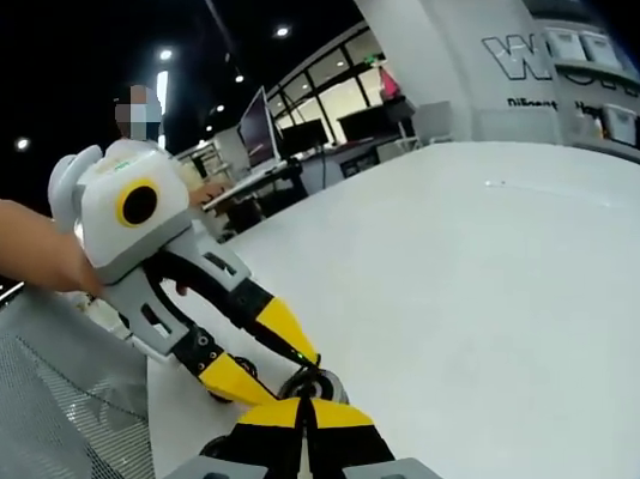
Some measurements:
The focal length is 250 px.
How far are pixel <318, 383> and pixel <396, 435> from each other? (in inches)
2.1 inches
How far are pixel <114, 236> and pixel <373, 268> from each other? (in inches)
8.9 inches
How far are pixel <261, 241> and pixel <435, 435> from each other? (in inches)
16.5 inches
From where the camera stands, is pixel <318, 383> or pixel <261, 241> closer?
Pixel <318, 383>
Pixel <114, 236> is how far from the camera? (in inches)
3.9 inches
